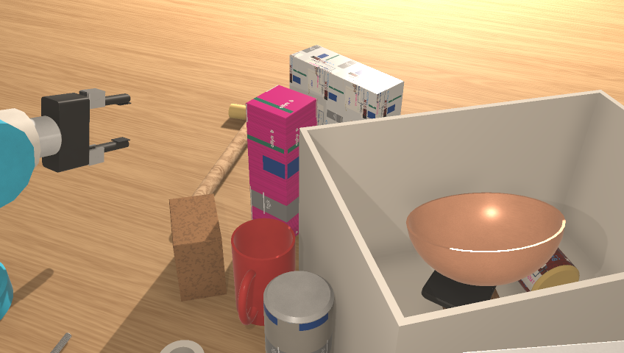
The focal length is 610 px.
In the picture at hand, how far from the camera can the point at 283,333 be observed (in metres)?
0.624

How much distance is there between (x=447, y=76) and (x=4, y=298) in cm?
94.1

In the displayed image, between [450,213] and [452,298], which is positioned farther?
[450,213]

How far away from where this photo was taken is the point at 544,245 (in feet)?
2.077

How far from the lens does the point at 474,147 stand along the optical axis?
777 millimetres

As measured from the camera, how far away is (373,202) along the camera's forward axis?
0.784 metres

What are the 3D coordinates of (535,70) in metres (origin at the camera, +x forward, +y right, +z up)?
(1.344, 0.489, 0.233)

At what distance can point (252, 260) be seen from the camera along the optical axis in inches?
26.90

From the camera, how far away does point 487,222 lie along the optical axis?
2.560 feet

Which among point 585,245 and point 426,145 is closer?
point 426,145

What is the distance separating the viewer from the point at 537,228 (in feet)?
2.414

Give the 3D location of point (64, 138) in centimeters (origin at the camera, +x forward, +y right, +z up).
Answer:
(77.8, -31.4, 4.8)

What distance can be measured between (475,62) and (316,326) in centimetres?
92.9

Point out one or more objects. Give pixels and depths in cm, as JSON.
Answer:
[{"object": "box", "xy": [277, 151], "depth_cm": 78.5}, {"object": "bowl", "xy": [486, 232], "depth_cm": 77.6}, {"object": "can", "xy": [298, 313], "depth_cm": 61.6}]

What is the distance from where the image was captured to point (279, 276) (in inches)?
25.89

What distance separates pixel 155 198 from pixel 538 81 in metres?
0.836

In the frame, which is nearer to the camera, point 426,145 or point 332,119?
point 426,145

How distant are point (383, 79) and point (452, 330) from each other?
0.433 meters
